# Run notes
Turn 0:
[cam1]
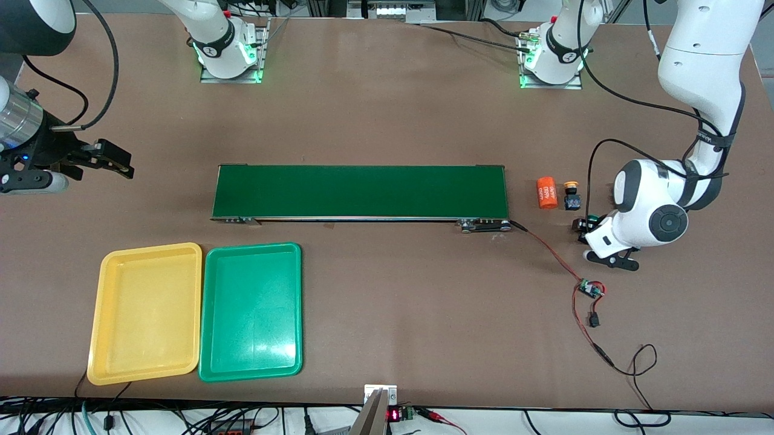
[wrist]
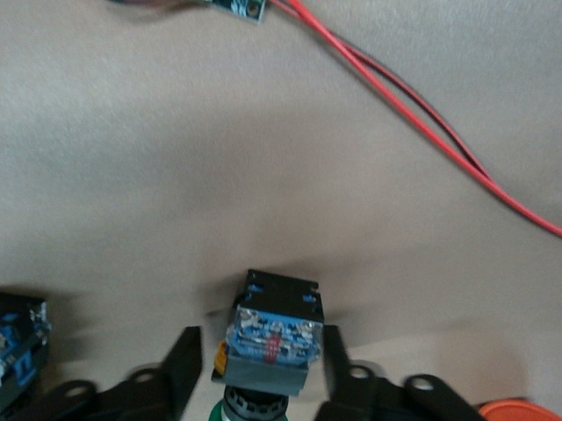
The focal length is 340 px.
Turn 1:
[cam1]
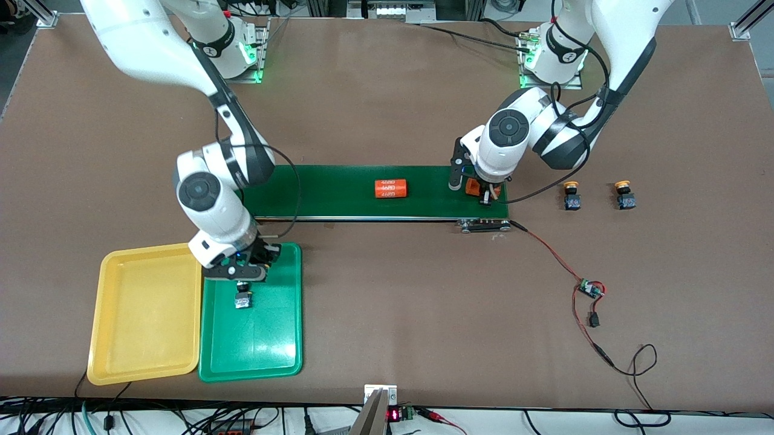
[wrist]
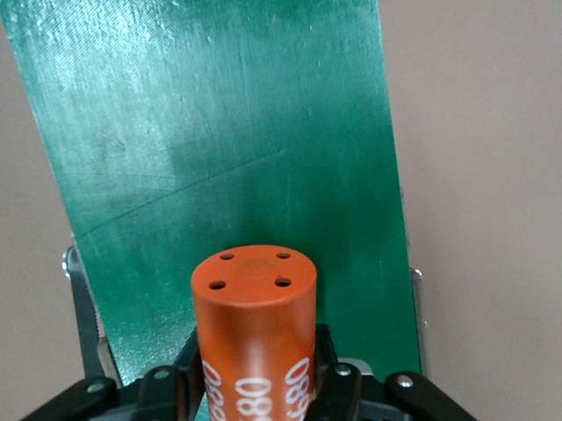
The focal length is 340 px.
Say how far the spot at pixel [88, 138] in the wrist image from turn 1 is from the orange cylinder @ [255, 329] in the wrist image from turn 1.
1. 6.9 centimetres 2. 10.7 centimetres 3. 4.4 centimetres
2.
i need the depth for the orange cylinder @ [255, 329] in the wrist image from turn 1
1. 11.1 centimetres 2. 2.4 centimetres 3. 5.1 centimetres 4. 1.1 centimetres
1.
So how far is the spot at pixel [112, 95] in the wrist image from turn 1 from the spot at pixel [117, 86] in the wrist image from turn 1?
0.4 centimetres.
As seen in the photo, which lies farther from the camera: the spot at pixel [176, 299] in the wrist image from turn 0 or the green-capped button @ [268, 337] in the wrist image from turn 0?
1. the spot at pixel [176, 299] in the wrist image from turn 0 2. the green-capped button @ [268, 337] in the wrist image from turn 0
1.
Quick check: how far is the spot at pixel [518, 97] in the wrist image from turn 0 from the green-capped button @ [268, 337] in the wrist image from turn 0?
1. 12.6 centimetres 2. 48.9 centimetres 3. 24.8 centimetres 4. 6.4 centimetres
1.
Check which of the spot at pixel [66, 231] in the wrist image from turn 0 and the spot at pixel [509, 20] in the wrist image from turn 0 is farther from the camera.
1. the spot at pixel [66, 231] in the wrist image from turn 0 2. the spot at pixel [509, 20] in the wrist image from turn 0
1.
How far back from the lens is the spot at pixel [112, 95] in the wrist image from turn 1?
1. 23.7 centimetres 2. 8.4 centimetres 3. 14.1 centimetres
3.
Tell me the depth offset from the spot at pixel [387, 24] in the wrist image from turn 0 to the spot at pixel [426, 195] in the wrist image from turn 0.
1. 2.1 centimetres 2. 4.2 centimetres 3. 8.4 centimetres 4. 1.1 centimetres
1.
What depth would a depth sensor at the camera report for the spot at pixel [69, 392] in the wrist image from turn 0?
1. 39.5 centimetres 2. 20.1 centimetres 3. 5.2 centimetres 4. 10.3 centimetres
4.
